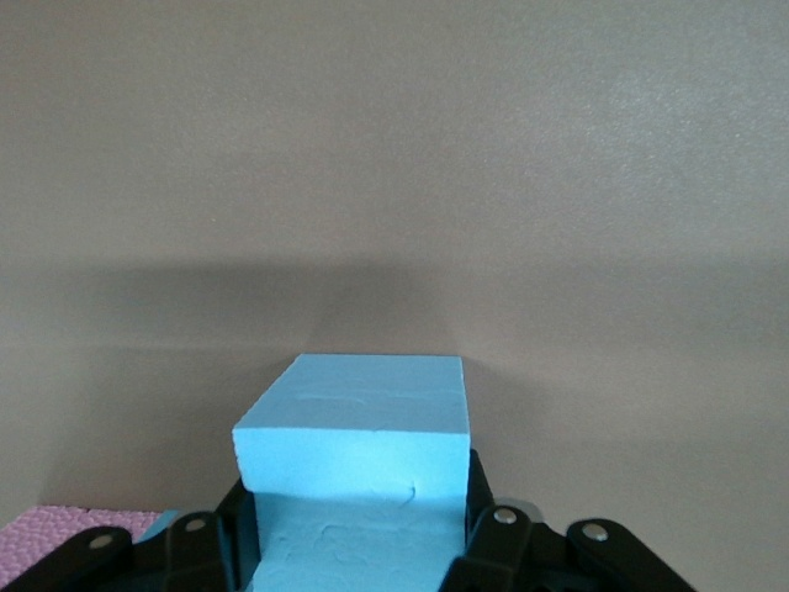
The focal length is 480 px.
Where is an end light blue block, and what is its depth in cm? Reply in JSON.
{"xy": [351, 449], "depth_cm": 12.0}
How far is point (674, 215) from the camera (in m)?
0.16
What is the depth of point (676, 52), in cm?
15.1
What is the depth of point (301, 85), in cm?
16.3
